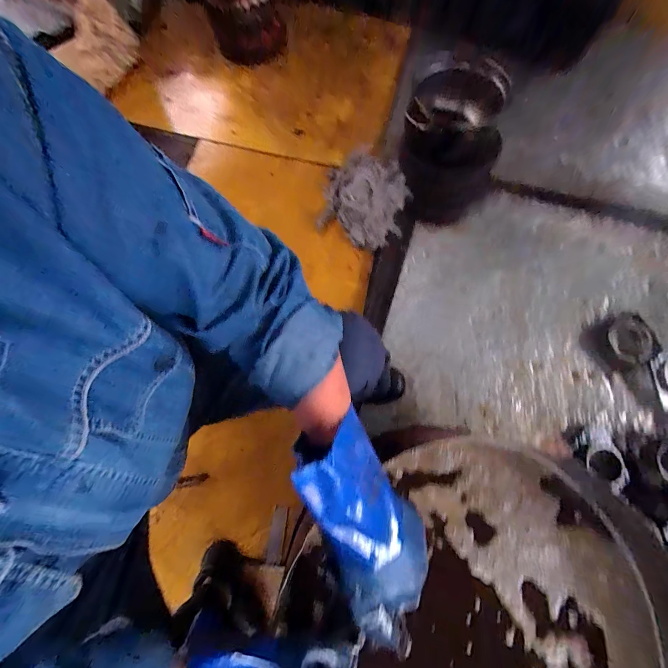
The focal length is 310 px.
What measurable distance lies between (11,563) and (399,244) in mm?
927

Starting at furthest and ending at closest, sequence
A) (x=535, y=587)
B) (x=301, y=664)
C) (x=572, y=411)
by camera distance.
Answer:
(x=572, y=411) > (x=535, y=587) > (x=301, y=664)

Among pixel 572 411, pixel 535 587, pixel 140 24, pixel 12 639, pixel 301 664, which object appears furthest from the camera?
pixel 140 24

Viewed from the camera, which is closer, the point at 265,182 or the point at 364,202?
the point at 364,202

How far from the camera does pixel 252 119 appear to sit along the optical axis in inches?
46.53

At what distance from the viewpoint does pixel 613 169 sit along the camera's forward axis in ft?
3.179

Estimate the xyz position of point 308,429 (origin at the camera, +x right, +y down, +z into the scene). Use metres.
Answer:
(-0.025, 0.093, 0.300)

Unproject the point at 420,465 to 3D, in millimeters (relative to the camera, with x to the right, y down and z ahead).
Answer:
(140, 213, 499)

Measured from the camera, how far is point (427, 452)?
0.502m

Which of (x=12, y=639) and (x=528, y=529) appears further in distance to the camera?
(x=528, y=529)

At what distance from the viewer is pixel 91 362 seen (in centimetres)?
21.2

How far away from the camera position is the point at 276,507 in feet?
2.662

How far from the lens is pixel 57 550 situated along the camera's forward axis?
0.701 feet

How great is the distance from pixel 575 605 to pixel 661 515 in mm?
463

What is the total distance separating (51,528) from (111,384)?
0.100 metres

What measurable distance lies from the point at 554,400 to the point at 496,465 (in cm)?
45.0

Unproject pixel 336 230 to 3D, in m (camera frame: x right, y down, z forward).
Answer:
(0.006, -0.329, 0.975)

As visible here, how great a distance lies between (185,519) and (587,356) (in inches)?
45.26

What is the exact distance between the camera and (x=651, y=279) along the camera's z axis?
838mm

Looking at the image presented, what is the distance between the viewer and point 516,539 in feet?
1.554

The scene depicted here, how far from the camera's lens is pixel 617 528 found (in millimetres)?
455

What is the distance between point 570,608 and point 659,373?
67.2cm

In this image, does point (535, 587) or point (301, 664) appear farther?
point (535, 587)
